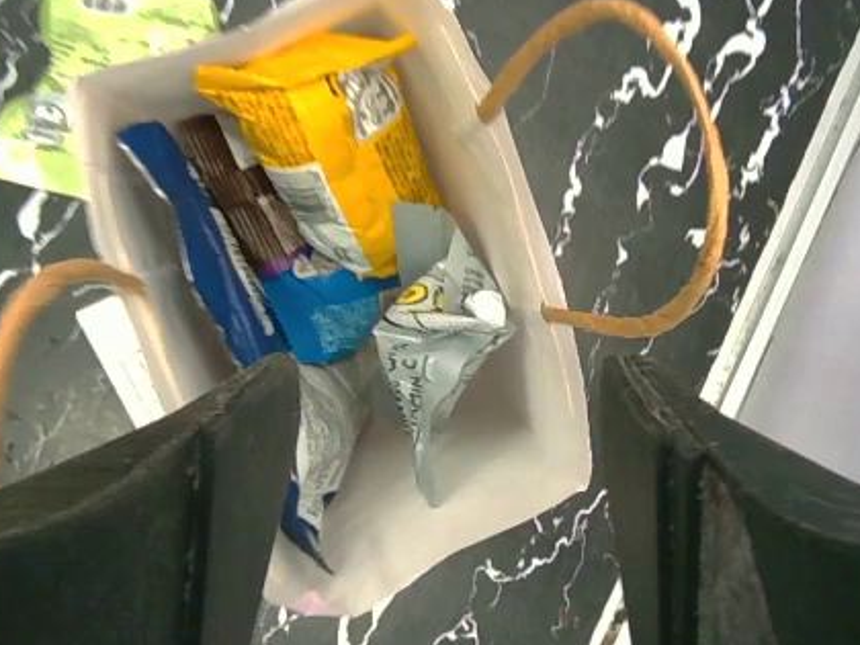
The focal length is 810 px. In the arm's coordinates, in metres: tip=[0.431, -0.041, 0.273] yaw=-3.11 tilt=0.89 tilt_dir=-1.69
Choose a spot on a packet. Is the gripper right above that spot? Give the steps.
Packet: pixel (445, 322)
Where the gripper would land: (395, 329)
Offset right in the image ≈ 0.013 m
Offset up in the image ≈ 0.004 m
Image right, in the arm's axes = (cos(yaw), sin(yaw)) = (cos(-3.11), sin(-3.11)) = (-1.000, -0.032)
Image up, in the arm's axes = (-sin(yaw), cos(yaw)) = (0.032, -1.000)
Move = offset right * image right + offset up * image up = 0.013 * (-1.000, -0.032) + 0.004 * (0.032, -1.000) = (-0.013, -0.004) m
Goal = tip + move = (0.431, -0.041) + (-0.013, -0.004) = (0.418, -0.045) m
Distance to move = sqrt((-0.013)^2 + (-0.004)^2) = 0.014 m
Lined up (within 0.02 m)? 0.014 < 0.02, so yes
